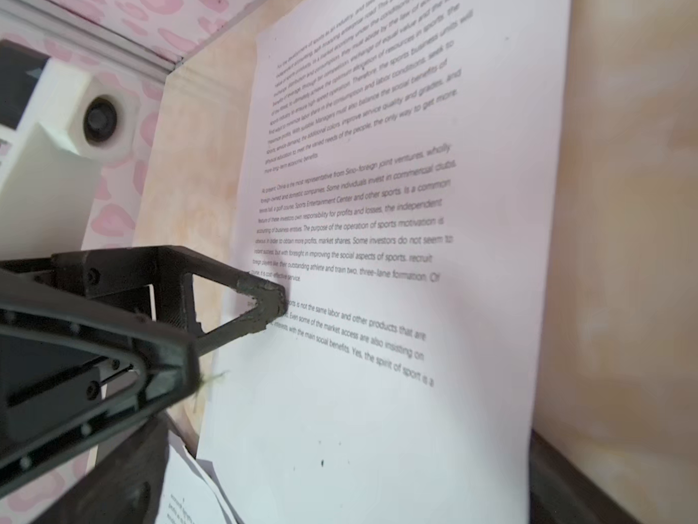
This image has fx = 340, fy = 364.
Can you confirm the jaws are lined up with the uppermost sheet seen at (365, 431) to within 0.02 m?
nope

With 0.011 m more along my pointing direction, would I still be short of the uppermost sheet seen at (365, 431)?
yep

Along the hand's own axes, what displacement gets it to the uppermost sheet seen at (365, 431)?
right by 0.015 m, down by 0.036 m, forward by 0.026 m

